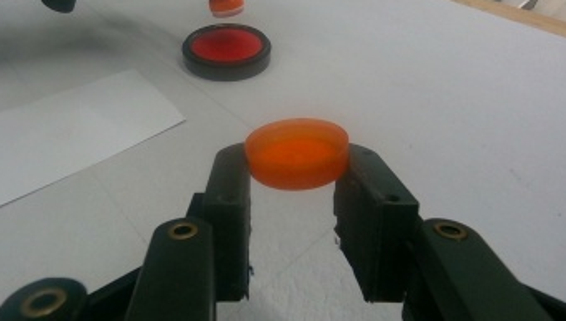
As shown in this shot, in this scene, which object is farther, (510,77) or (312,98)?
(510,77)

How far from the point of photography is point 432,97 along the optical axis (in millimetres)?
260

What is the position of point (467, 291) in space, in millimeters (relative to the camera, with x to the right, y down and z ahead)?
(28, 20, 57)

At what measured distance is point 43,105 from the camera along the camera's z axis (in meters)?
0.231

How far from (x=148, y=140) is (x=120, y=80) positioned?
0.240 ft

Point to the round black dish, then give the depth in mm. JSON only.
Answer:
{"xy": [228, 50], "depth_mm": 270}

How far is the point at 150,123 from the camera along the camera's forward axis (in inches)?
8.80

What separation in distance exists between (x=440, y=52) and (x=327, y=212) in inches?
7.97

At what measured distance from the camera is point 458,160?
216mm

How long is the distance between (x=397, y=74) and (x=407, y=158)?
0.311ft

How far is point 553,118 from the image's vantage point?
249mm

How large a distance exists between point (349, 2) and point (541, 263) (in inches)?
11.70

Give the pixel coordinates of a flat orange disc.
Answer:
[296, 153]

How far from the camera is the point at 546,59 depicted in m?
0.309

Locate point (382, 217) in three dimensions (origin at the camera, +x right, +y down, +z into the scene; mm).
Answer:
(20, 11, 75)

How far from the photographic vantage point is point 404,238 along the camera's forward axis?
7.6cm

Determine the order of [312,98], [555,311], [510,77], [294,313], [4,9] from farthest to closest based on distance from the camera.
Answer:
1. [4,9]
2. [510,77]
3. [312,98]
4. [294,313]
5. [555,311]

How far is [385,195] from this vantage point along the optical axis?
0.077 metres

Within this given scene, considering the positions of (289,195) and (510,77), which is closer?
(289,195)
